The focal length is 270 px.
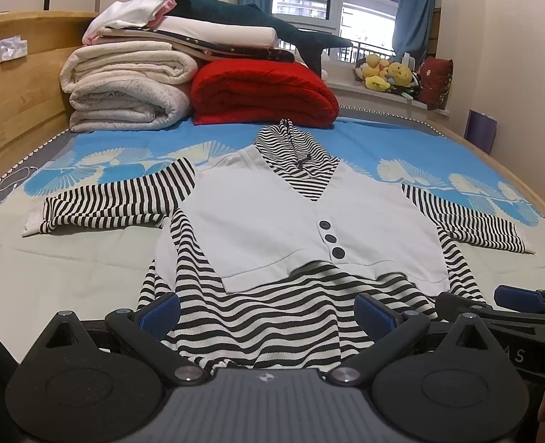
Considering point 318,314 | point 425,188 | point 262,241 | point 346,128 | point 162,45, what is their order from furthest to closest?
point 346,128, point 162,45, point 425,188, point 262,241, point 318,314

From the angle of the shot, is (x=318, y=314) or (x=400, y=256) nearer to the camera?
(x=318, y=314)

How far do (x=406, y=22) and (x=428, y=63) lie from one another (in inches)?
21.97

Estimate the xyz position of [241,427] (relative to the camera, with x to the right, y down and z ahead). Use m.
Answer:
(-0.006, 0.041, 0.041)

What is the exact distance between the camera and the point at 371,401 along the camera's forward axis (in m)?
0.048

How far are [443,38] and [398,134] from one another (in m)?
1.111

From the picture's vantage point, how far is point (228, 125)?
0.931 metres

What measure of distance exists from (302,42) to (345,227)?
0.935m

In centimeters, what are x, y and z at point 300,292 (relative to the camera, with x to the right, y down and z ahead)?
(3.5, 9.0, 33.0)

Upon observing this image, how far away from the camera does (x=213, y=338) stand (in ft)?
0.838

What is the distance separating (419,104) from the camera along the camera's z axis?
4.631 ft

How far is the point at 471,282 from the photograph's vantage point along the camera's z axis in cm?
32.7

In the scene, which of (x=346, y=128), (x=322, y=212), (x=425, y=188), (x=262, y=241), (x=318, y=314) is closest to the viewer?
(x=318, y=314)

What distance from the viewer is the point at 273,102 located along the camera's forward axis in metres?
0.930

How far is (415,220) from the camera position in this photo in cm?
51.0

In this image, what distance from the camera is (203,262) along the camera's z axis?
365 millimetres

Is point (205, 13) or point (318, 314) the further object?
point (205, 13)

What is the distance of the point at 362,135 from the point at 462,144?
728 mm

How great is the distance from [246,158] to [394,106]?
126.9 cm

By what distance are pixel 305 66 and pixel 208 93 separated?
44.8cm

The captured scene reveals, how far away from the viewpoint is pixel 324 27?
182.2 centimetres

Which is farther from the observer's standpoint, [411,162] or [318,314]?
[411,162]

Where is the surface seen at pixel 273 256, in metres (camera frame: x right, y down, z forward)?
(0.002, 0.050, 0.386)
